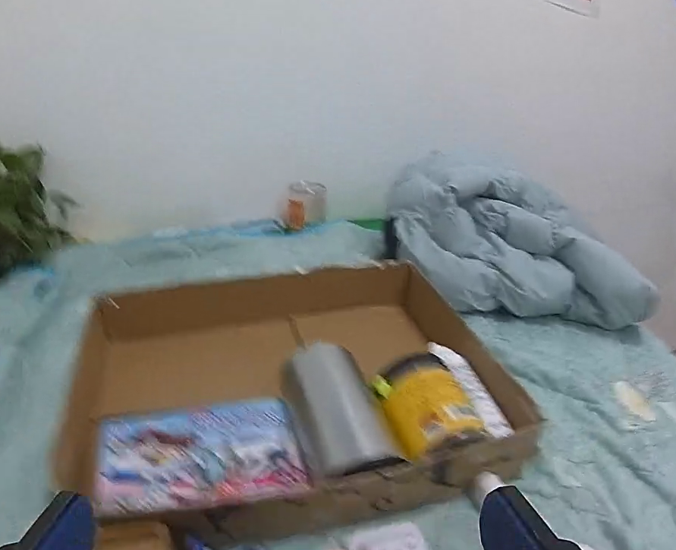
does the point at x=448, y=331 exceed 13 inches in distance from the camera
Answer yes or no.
Yes
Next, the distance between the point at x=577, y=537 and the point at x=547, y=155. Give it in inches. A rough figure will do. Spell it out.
Forty-eight inches
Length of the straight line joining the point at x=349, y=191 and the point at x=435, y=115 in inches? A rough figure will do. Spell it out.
Twelve inches
